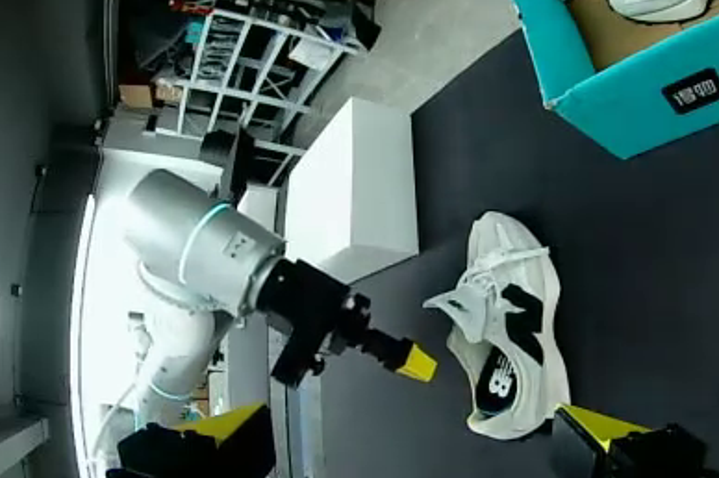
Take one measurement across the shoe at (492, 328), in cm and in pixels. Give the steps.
True size ≈ 13.6 cm
Edges: (449, 345), (555, 306)
Size in the image = √((555 - 449)² + (345 - 306)²) = 113 px
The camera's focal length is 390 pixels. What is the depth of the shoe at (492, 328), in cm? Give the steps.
Distance = focal length · true size / size in the image = 390 · 13.6 / 113 = 46.9 cm
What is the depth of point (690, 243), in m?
0.323
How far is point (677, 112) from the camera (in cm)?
28.8
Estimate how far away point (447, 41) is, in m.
2.020
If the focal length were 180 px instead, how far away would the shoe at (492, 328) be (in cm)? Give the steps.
Distance = focal length · true size / size in the image = 180 · 13.6 / 113 = 21.7 cm
